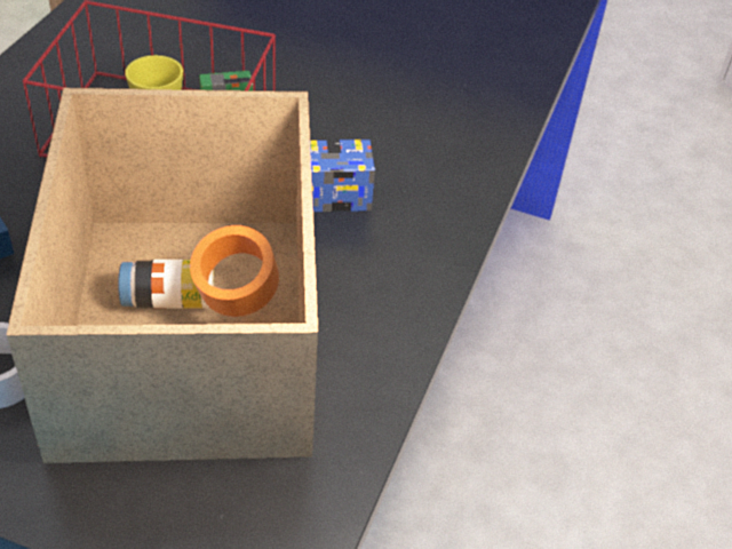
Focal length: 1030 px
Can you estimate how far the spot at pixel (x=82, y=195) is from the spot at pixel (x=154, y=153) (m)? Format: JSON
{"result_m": 0.11}

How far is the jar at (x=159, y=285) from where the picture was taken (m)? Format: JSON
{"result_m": 1.28}

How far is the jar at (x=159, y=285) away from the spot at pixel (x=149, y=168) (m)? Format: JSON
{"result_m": 0.18}

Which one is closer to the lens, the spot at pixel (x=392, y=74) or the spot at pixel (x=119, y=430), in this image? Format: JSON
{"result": "spot at pixel (x=119, y=430)"}

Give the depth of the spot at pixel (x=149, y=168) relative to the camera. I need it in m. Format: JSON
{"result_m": 1.36}

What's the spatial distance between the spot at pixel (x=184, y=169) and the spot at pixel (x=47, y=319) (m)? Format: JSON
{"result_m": 0.32}

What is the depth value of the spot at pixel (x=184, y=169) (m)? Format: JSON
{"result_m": 1.37}

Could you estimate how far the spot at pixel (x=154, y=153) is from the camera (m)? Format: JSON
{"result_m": 1.35}

